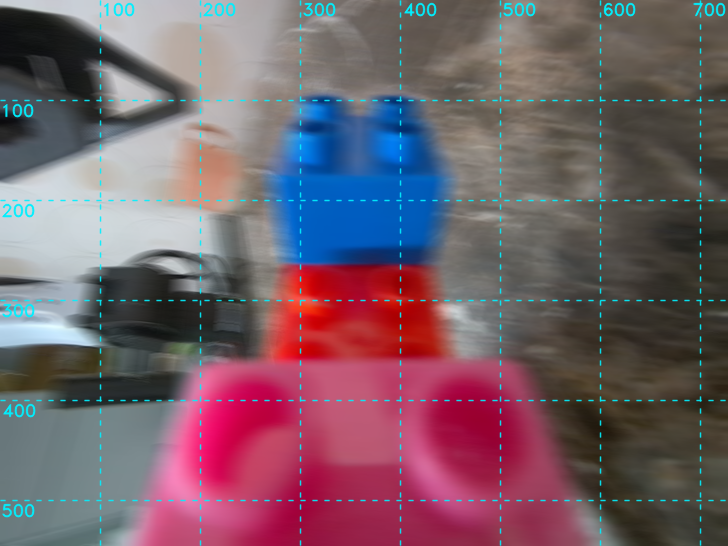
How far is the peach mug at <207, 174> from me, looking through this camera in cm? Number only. 41.7
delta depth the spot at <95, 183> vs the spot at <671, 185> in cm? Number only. 44.3
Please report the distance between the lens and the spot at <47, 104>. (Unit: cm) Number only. 10.5
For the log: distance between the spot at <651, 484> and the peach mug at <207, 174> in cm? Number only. 47.8
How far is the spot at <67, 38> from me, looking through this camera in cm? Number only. 17.2
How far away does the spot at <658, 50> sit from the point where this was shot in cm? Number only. 9.6
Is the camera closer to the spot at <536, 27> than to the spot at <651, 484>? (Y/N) N
